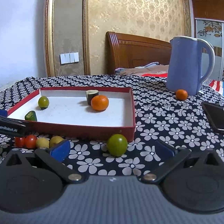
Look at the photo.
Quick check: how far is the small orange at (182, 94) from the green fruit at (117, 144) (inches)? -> 12.6 in
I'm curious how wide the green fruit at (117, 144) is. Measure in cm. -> 3.4 cm
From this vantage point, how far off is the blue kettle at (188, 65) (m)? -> 0.408 m
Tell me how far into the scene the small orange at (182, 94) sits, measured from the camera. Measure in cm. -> 38.4 cm
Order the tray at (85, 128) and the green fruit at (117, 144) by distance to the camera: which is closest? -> the green fruit
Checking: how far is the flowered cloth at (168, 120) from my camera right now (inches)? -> 11.1 in
